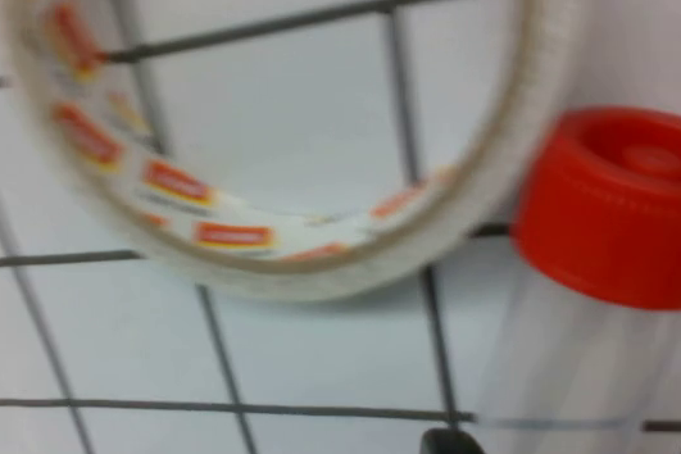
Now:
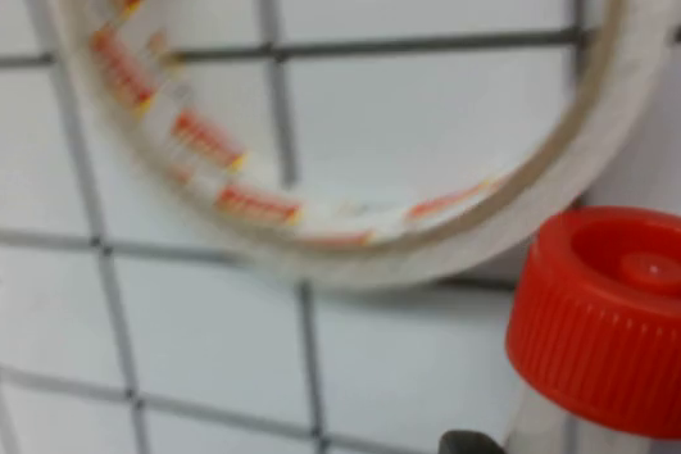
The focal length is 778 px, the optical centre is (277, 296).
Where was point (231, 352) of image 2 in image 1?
[146, 343]
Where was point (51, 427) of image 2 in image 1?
[4, 442]
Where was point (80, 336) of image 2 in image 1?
[11, 352]
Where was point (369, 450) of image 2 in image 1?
[283, 414]
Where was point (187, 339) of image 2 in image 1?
[106, 338]
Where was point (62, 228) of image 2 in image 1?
out of view
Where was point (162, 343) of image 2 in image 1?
[85, 345]
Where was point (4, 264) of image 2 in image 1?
out of view
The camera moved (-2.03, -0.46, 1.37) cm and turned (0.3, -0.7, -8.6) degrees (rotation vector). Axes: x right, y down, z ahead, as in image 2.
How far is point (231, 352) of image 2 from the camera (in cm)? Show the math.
In image 1: (146, 343)
Lens distortion: small
Without the rotation = (146, 343) rotated by (-0.3, 0.7, 8.6) degrees = (150, 328)
Disparity in x = 150 - 231 = -81 px
Pixels from centre = 150 - 277 = -127 px
Depth = (focal length * move right - pixels from centre * move ahead) / disparity = (778 * (-2.03) - (-127) * 1.37) / (-81) = (-1579.34 - (-173.99)) / (-81) = -1405.35 / (-81) = 17.3 cm
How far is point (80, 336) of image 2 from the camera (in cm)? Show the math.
In image 1: (11, 352)
Lens distortion: small
Without the rotation = (11, 352) rotated by (-0.3, 0.7, 8.6) degrees = (16, 316)
Disparity in x = 16 - 80 = -64 px
Pixels from centre = 16 - 277 = -261 px
Depth = (focal length * move right - pixels from centre * move ahead) / disparity = (778 * (-2.03) - (-261) * 1.37) / (-64) = (-1579.34 - (-357.57)) / (-64) = -1221.77 / (-64) = 19.1 cm
